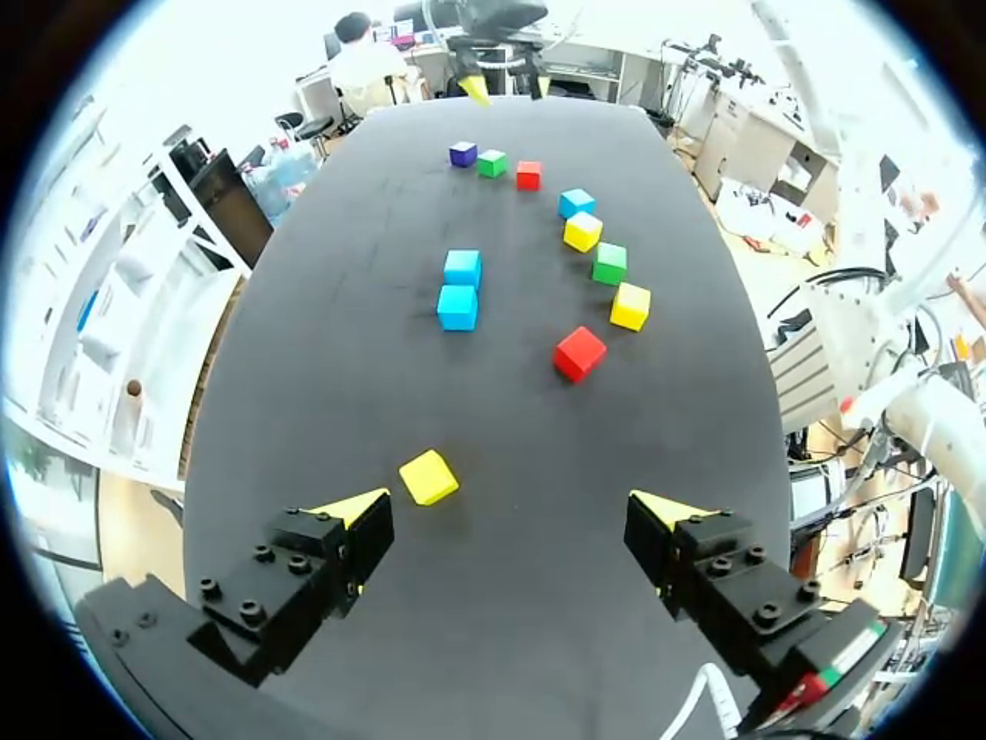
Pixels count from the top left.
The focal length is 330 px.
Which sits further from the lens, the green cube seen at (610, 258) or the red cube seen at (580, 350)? The green cube.
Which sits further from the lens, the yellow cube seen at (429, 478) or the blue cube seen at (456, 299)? The blue cube.
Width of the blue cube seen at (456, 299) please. Approximately 3.4 centimeters.
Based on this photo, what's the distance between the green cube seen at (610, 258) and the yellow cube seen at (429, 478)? Approximately 26.1 centimeters.
